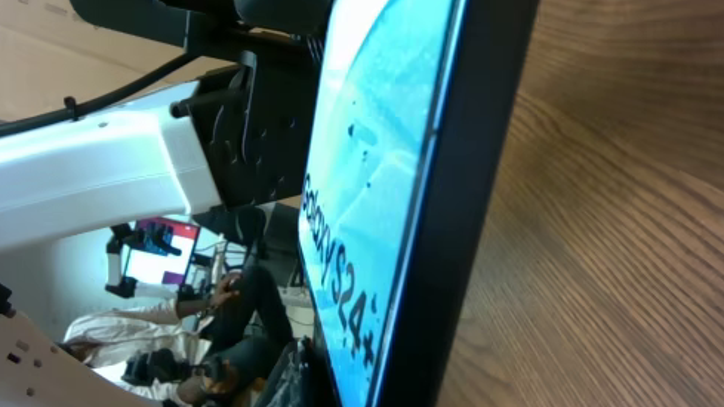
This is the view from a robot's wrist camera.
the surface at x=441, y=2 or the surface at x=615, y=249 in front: the surface at x=441, y=2
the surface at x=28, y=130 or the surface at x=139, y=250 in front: the surface at x=28, y=130
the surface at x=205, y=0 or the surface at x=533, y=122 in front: the surface at x=205, y=0
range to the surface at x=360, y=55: 80 mm
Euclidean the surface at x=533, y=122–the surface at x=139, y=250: 3231 mm
